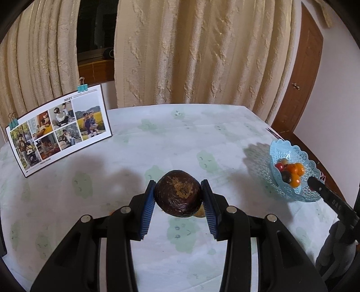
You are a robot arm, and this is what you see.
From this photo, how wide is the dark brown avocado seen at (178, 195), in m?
0.039 m
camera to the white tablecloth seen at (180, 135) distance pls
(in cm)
37.3 cm
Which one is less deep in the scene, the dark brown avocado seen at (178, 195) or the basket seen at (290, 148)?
the dark brown avocado
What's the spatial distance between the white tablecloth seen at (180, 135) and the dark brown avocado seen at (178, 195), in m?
0.285 m
